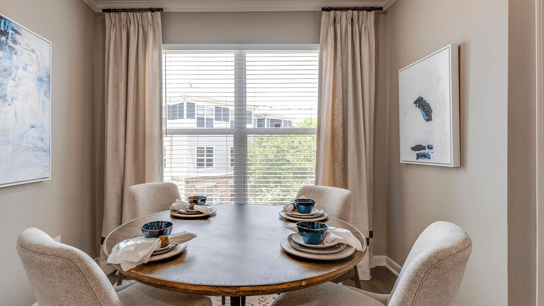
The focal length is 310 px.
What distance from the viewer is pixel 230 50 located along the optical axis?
10.2ft

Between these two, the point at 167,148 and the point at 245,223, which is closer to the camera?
the point at 245,223

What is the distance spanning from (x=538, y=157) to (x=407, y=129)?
3.40 ft

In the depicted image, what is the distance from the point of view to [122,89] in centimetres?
279

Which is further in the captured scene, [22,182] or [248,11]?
[248,11]

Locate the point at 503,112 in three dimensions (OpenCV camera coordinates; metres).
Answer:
(1.25, -0.23, 1.84)

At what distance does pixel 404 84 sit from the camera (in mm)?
2774

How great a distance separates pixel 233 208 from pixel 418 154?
1542 mm

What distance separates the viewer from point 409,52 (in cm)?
279

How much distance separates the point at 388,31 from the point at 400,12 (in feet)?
0.82

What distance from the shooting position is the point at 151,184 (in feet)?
7.60

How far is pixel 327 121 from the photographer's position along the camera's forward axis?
119 inches

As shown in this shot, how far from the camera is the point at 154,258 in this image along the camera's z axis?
1099mm

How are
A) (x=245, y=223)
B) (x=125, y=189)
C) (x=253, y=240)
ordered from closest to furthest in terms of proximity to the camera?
(x=253, y=240)
(x=245, y=223)
(x=125, y=189)

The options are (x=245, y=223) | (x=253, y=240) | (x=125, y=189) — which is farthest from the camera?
(x=125, y=189)

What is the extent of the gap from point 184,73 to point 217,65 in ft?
1.13

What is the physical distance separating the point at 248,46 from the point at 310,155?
4.16 ft

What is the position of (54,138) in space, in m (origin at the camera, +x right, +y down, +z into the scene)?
(-1.67, -0.11, 2.22)

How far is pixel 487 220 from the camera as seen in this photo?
6.46 feet

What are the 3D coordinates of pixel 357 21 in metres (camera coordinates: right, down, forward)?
(0.80, -1.26, 3.04)

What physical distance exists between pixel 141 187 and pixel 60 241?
0.83m

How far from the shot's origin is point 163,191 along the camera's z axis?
7.79 feet

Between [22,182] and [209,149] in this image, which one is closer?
[22,182]
